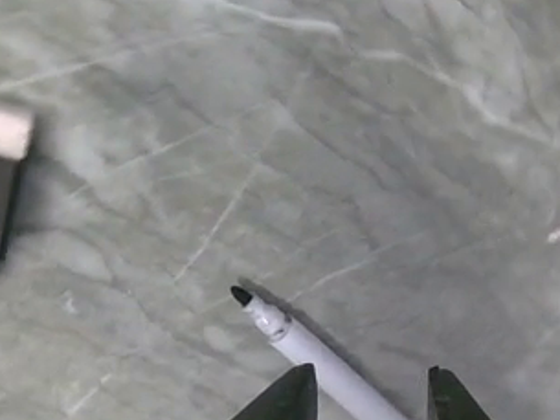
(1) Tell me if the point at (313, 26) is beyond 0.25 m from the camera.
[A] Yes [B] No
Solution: [B] No
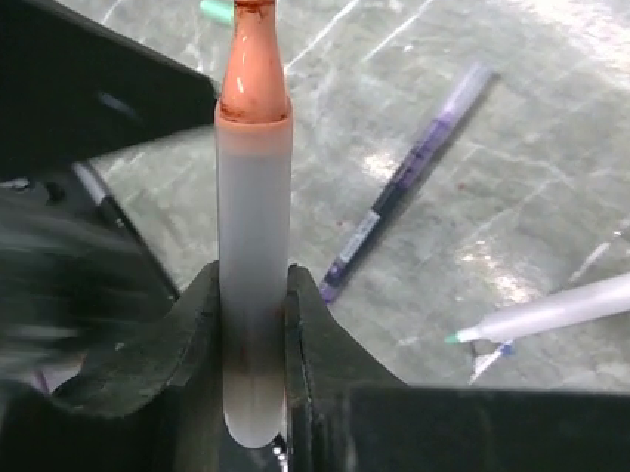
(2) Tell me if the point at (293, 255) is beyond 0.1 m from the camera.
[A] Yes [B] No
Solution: [A] Yes
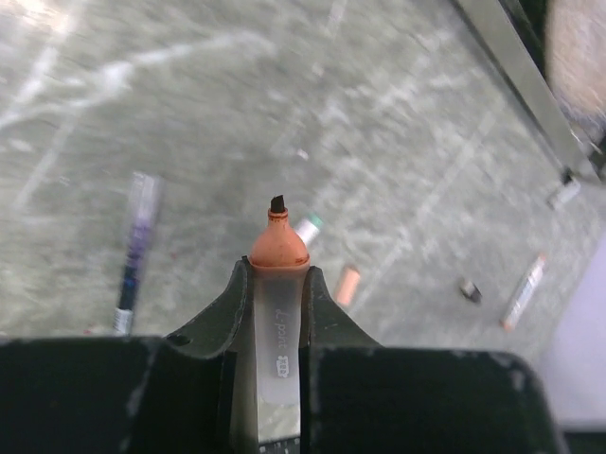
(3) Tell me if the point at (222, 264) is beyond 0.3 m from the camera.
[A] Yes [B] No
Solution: [B] No
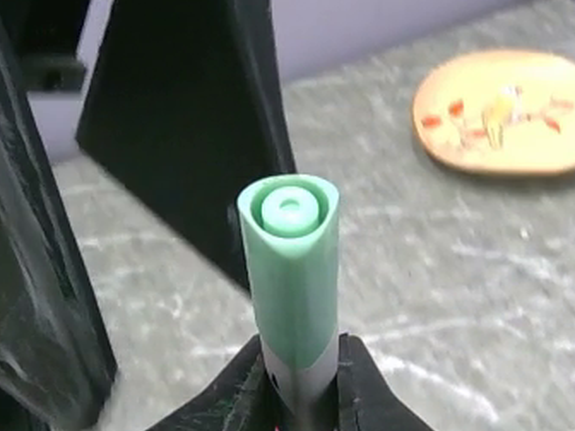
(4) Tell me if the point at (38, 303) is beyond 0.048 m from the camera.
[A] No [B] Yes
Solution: [B] Yes
